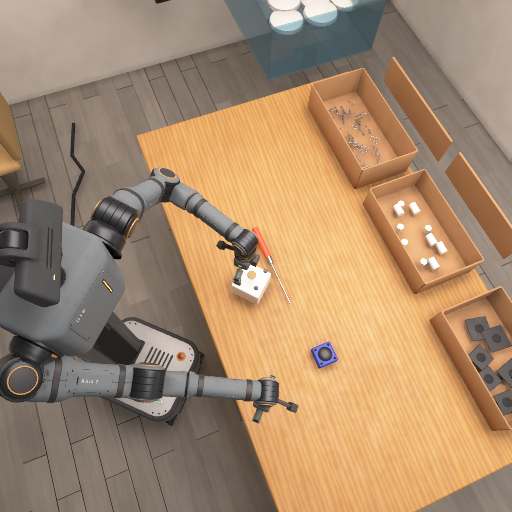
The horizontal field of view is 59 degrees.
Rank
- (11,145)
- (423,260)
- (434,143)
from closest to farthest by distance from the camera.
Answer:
(423,260) < (434,143) < (11,145)

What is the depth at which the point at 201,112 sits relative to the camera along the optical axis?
3164mm

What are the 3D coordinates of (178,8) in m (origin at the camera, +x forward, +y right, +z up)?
(3.005, -0.514, 1.643)

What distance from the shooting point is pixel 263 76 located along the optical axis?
3.309 m

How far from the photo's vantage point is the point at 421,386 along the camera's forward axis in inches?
68.60

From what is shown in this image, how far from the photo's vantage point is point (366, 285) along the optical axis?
1.900 meters

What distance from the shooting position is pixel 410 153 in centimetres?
197.7

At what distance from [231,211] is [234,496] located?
55.16 inches

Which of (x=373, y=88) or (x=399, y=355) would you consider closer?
(x=399, y=355)

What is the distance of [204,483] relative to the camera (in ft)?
7.390

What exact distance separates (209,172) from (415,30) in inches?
95.82

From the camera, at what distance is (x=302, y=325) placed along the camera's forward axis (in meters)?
1.825

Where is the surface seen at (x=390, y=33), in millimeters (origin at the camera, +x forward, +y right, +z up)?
(3516, 1044, 1728)

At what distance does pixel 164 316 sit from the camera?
258.2 centimetres

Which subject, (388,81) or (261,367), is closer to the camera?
(261,367)

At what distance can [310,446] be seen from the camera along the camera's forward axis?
64.88 inches

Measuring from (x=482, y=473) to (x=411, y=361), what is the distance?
446 mm

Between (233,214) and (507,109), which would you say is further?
(507,109)

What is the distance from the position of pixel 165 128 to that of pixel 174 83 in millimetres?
1248

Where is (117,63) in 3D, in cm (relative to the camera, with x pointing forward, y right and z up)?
(319.4, -97.7, 135.8)

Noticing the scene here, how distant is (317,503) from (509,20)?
9.320 feet

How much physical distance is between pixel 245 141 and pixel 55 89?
5.915 feet

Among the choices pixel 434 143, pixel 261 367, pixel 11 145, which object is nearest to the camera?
pixel 261 367
